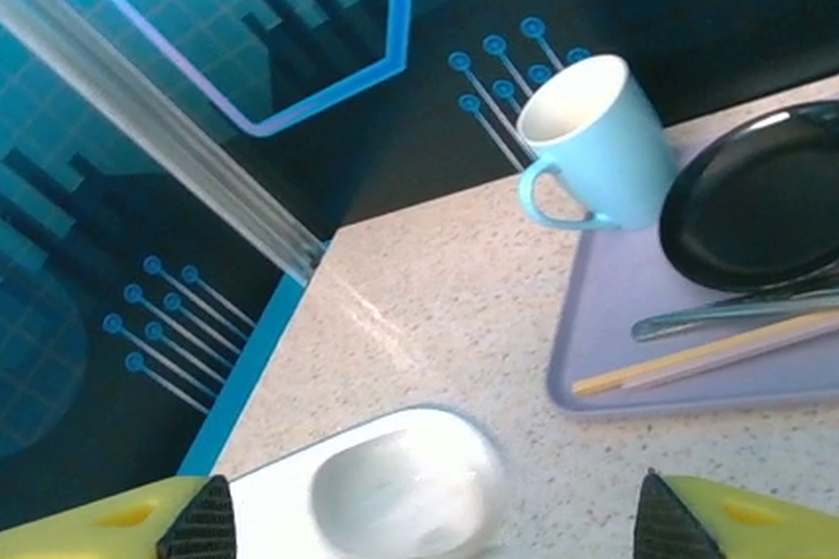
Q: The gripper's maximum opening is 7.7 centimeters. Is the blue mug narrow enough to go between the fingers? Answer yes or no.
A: No.
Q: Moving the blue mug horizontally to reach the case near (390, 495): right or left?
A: Left.
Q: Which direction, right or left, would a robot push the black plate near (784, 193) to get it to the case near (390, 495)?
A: Left.
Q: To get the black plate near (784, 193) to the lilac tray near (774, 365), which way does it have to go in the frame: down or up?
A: Down.
